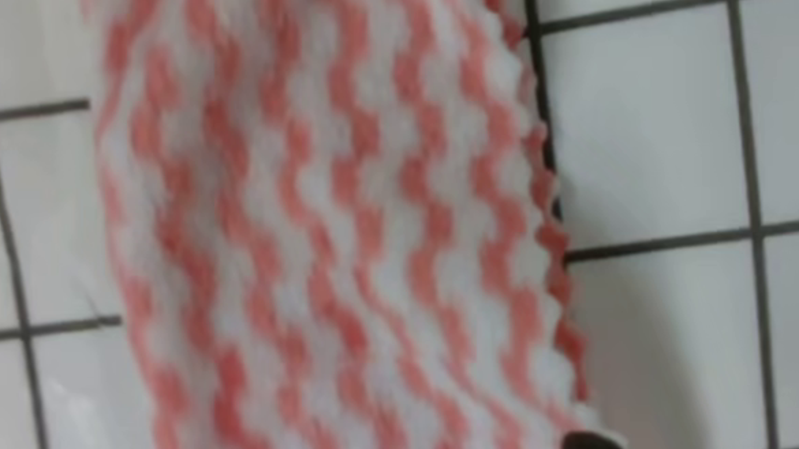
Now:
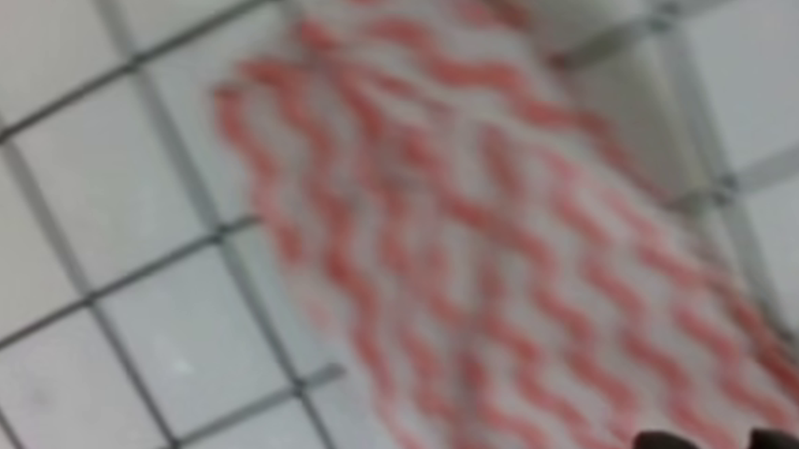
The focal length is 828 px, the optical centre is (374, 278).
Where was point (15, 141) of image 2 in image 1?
out of view
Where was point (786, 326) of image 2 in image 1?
[567, 225]
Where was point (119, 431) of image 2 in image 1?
out of view
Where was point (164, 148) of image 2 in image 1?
out of view
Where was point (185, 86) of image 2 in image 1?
out of view
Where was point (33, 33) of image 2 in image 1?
out of view
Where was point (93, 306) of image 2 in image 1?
out of view
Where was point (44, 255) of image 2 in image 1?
out of view
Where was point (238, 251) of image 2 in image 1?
out of view
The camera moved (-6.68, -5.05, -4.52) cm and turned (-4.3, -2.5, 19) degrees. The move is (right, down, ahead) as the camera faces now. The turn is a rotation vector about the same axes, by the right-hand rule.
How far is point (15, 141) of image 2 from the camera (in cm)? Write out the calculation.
Same point in image 1: out of view, so can't triangulate
Depth ≈ 21.8 cm
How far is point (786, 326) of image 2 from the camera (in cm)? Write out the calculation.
Same point in image 1: (567, 225)
Lens distortion: small
Corrected for the turn = (567, 225) rotated by (4.3, 2.5, -19) degrees = (568, 95)
Disparity in y = 95 - 326 = -231 px
Pixels from centre = 95 - 278 = -183 px
Depth = (focal length · move down - pixels from centre · move ahead) / disparity = (828 · (-5.05) - (-183) · (-4.52)) / (-231) = (-4181.4 - 827.16) / (-231) = -5008.56 / (-231) = 21.7 cm
